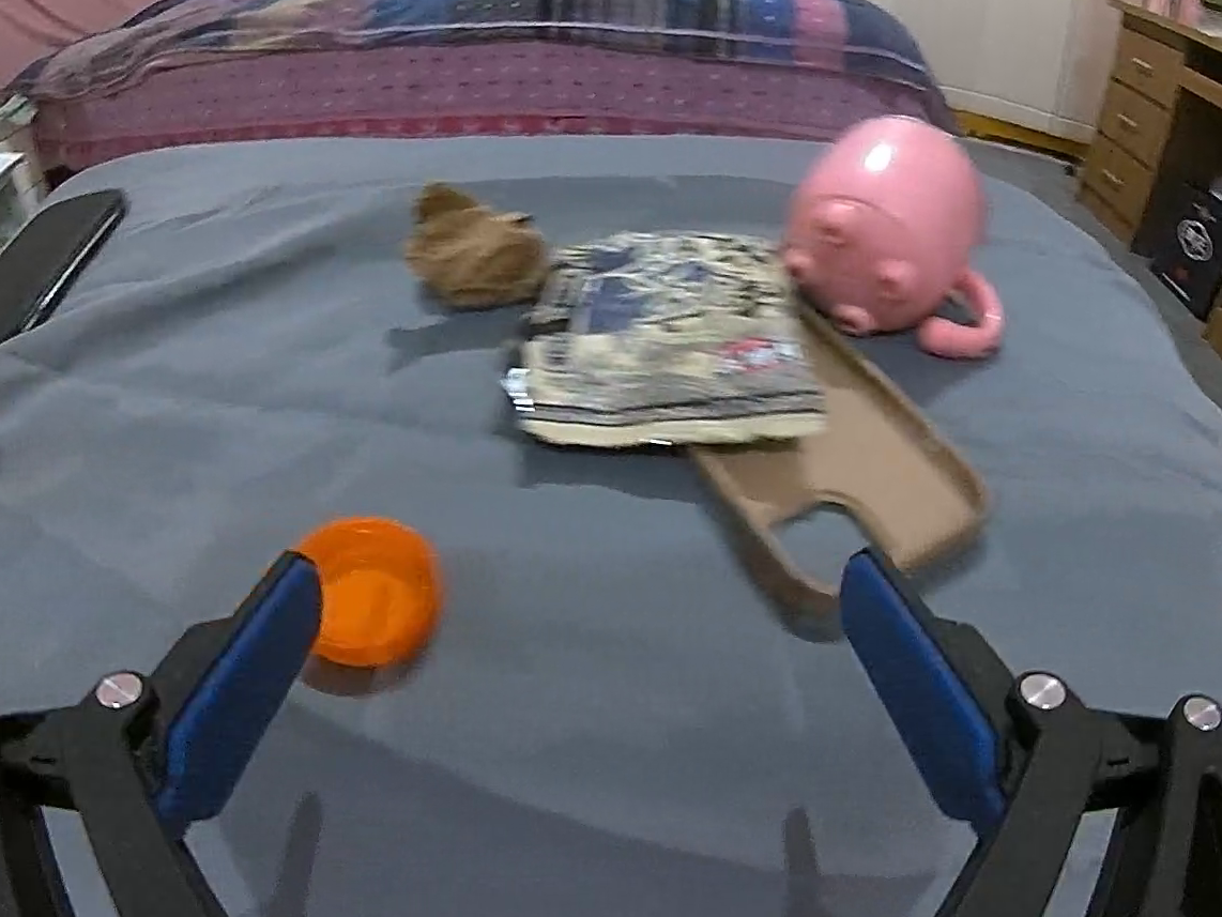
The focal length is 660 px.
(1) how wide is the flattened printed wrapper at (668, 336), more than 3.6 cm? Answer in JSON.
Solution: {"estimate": true}
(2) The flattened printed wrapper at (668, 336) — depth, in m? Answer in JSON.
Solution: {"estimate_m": 0.210}
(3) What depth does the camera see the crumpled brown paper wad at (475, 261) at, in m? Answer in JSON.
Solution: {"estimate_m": 0.238}
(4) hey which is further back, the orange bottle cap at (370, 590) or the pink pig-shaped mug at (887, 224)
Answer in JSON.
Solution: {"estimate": "pink pig-shaped mug"}
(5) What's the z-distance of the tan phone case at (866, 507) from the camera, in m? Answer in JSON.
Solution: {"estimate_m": 0.176}
